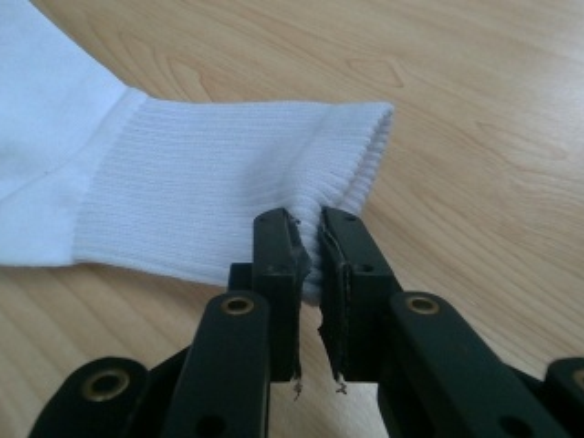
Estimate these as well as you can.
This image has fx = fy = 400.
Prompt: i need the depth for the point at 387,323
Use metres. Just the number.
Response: 0.073

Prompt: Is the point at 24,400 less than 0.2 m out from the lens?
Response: yep

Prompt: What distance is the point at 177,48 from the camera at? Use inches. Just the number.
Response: 8.2

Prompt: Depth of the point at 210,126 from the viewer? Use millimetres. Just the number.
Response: 160

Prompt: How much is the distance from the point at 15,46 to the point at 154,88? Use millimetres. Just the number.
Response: 67

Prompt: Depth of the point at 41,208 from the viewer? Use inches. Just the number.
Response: 5.7

